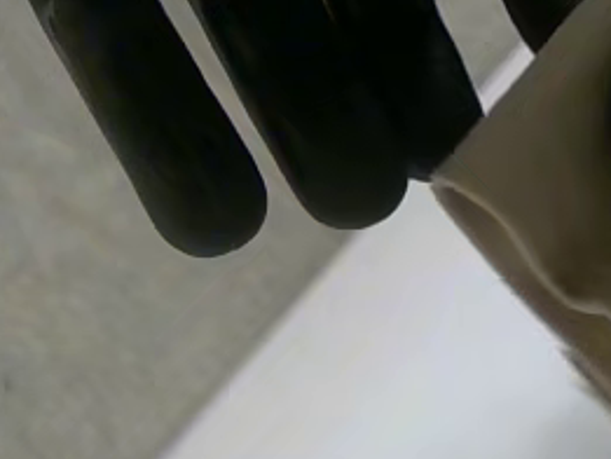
How much further from the camera does the spot at 436,261 appear to be than the spot at 378,394?
Answer:
About 6 cm.
What is the distance between the camera and the spot at 174,425?
Answer:
About 60 cm.
Can you see whether the spot at 401,293 or the spot at 275,183 is farther from the camera?
Answer:
The spot at 275,183.
Not the pixel distance, the real one: how far is the spot at 401,293 from the spot at 275,183?
Answer:
About 16 cm.
